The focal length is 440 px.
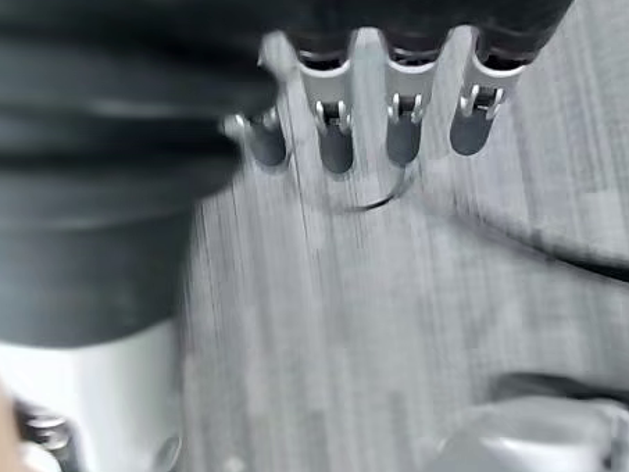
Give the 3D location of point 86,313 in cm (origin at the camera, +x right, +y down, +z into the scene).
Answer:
(-3.3, 1.1, 6.3)

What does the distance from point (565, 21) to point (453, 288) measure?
38.8 centimetres

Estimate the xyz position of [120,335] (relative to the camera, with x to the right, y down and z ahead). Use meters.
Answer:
(-0.030, 0.016, 0.069)

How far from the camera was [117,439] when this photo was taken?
81 millimetres

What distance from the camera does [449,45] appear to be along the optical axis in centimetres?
64.6

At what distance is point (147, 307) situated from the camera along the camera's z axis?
7.0 cm

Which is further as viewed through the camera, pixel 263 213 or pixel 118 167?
pixel 263 213

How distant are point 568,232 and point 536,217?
43 millimetres

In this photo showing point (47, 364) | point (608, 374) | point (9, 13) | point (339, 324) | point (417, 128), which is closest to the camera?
point (9, 13)

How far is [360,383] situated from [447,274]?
205 mm

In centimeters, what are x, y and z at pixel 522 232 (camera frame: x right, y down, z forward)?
(28.0, -0.4, 58.3)

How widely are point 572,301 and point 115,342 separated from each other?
23.91 inches

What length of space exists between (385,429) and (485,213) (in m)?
0.34

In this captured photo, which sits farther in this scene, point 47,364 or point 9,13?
point 47,364

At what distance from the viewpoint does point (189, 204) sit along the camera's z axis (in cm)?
6.3

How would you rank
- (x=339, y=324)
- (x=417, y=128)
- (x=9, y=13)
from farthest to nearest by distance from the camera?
(x=339, y=324) → (x=417, y=128) → (x=9, y=13)

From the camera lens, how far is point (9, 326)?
61 millimetres

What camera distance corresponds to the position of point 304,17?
64 millimetres

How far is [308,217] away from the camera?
69.7 cm

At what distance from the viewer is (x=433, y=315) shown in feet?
2.00

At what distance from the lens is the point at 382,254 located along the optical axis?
2.121ft

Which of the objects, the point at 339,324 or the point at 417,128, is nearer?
the point at 417,128

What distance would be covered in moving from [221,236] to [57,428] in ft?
2.27
